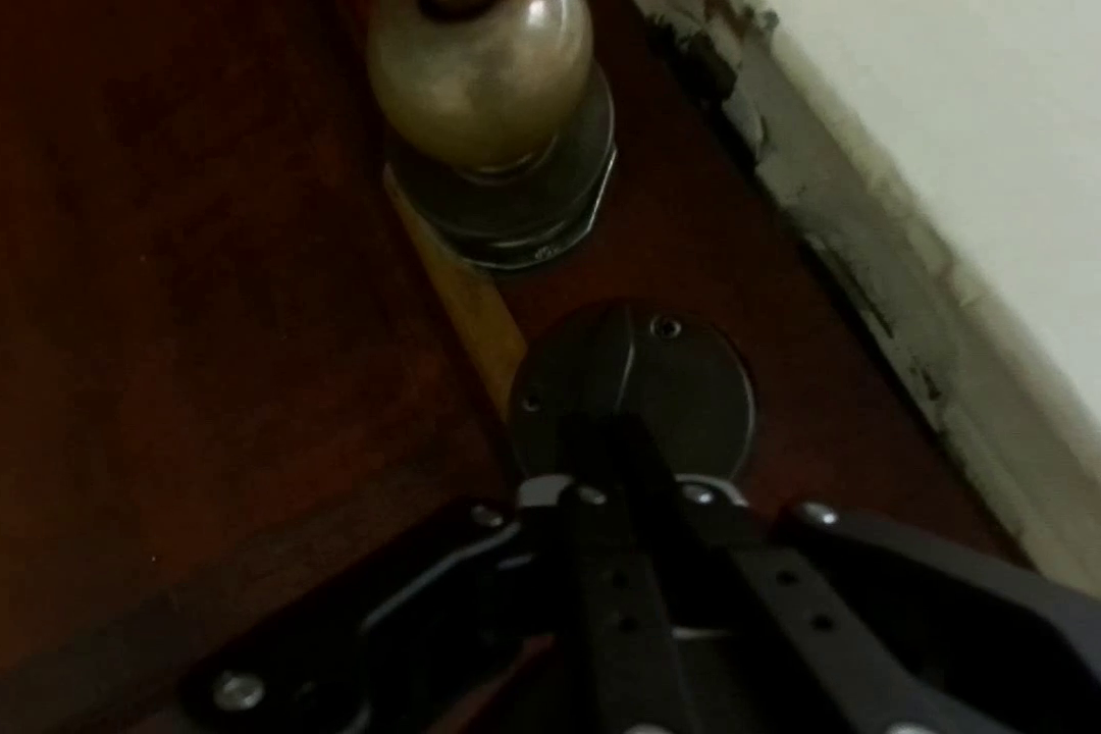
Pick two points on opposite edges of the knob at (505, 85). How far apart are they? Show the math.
Real span ≈ 5.0 cm
Endpoints: (371, 85), (584, 85)
Span in the image = 584 - 371 = 213 px
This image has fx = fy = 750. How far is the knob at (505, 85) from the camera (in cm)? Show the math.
Distance from the camera = focal length × real span / span in the image = 750 × 5.0 / 213 = 17.6 cm
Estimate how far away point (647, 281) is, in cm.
21.2
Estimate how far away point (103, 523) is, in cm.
24.9
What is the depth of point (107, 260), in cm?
27.6
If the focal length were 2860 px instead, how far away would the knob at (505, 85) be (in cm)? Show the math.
Distance from the camera = focal length × real span / span in the image = 2860 × 5.0 / 213 = 67.1 cm
